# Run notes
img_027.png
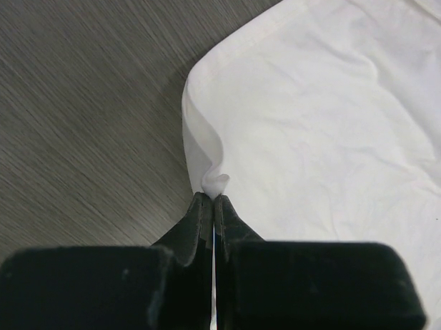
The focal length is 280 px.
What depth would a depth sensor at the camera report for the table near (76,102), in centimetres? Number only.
22.4

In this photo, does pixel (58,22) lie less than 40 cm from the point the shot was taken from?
yes

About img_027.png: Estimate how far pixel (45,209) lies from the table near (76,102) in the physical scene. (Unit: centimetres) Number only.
9.0

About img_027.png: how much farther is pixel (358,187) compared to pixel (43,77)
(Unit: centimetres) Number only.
14.5

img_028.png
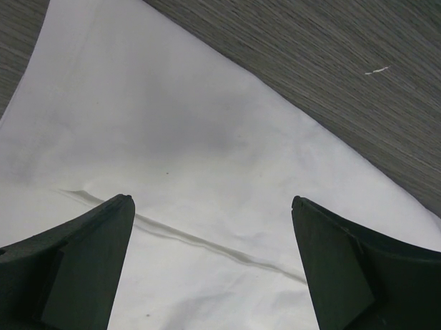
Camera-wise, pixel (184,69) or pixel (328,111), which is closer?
pixel (184,69)

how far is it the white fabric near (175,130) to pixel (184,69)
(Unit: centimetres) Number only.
4.2

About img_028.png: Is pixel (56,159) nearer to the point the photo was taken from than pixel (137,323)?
yes

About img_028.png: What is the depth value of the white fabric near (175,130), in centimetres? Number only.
19.7

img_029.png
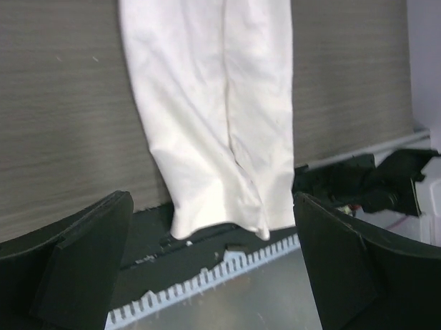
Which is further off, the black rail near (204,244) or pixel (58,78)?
black rail near (204,244)

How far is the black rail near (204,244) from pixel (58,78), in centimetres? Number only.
25.3

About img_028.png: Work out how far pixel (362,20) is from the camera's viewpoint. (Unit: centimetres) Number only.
20.8

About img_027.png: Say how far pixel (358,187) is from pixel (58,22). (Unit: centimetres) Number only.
36.2

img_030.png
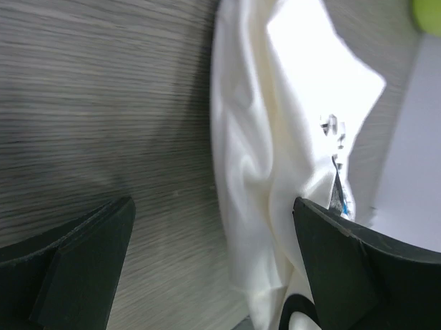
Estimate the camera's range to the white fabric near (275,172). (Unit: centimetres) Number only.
15.1

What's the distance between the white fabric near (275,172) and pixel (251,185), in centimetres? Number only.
1.4

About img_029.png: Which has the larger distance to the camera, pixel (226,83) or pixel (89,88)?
pixel (226,83)

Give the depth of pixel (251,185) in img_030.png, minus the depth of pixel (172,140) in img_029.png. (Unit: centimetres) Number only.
-18.6

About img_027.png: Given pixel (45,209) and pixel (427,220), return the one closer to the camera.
pixel (45,209)

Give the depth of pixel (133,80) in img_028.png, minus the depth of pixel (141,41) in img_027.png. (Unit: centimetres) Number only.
-5.9

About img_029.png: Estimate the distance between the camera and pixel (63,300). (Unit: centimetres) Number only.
8.4

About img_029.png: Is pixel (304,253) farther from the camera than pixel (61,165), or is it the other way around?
pixel (61,165)

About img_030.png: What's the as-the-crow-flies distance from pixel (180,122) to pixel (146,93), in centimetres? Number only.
2.9

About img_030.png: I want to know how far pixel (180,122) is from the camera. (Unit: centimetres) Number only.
16.6

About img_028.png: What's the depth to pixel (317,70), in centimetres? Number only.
21.2

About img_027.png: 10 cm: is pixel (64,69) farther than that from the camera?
yes

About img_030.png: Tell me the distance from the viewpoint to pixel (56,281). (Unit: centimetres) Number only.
7.5

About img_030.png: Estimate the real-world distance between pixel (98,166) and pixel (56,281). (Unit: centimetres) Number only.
7.0

